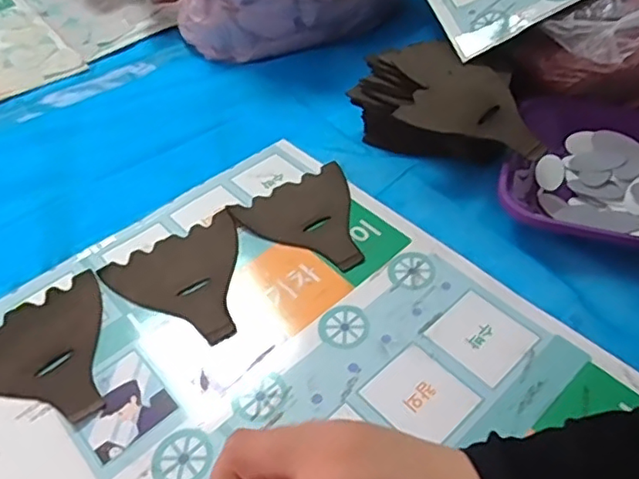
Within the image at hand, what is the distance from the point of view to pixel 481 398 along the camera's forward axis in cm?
41.8

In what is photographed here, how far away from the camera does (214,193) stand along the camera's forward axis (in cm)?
58.1

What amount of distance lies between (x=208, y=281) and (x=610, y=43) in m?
0.417

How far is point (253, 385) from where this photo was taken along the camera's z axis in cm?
44.3

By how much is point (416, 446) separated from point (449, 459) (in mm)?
15

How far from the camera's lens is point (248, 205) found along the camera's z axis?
1.856 ft

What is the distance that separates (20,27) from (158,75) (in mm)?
275

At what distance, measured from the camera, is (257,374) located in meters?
0.448

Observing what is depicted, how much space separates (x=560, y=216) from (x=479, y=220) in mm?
80

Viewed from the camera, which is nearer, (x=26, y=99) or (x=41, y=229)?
(x=41, y=229)

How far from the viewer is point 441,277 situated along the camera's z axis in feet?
1.621

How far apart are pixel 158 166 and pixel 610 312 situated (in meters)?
0.444

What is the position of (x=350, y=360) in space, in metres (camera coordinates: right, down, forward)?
(0.024, 0.090, 0.447)

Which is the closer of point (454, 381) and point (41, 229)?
point (454, 381)

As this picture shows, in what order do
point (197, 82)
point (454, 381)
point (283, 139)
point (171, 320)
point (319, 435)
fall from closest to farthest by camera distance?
1. point (319, 435)
2. point (454, 381)
3. point (171, 320)
4. point (283, 139)
5. point (197, 82)

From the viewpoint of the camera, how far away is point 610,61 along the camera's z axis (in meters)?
0.524

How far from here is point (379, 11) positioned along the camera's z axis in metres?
0.743

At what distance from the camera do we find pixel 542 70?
1.927 feet

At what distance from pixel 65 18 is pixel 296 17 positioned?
383mm

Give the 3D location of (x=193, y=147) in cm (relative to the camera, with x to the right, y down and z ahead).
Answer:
(-13.2, -9.8, 63.2)

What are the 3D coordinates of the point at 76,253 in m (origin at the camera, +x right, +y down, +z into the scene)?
(-0.218, 0.012, 0.550)

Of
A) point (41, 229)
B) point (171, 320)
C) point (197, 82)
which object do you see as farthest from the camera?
point (197, 82)

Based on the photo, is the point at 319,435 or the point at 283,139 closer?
the point at 319,435
